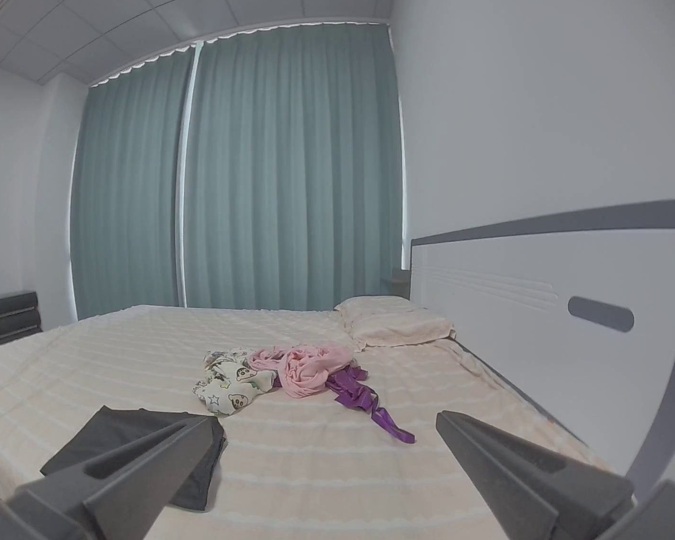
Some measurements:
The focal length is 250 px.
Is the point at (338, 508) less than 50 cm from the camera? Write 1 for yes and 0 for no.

1

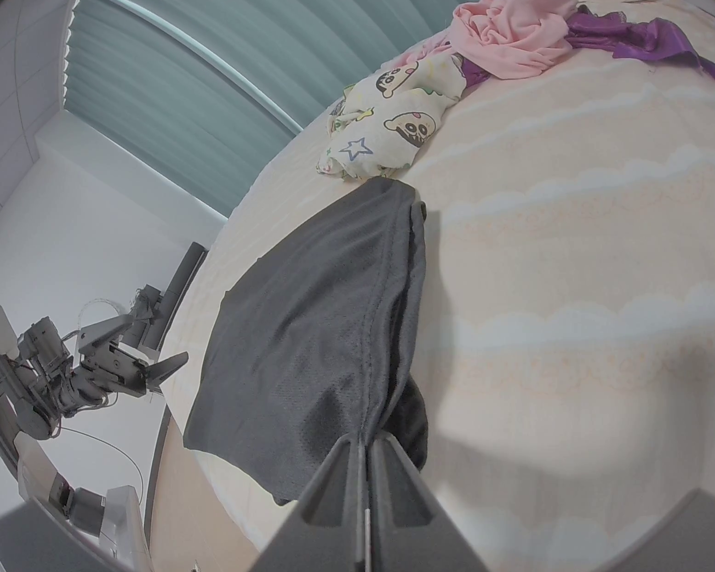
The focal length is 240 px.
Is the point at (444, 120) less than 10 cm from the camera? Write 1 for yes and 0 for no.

0

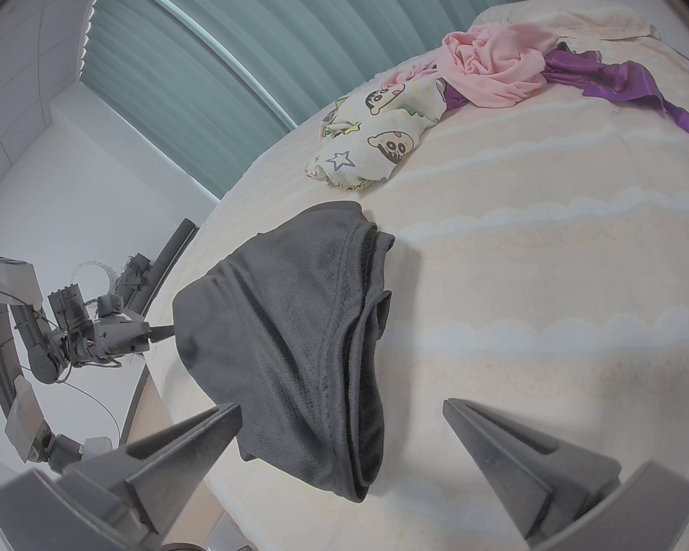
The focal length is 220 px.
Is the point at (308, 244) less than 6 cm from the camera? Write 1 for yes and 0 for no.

0

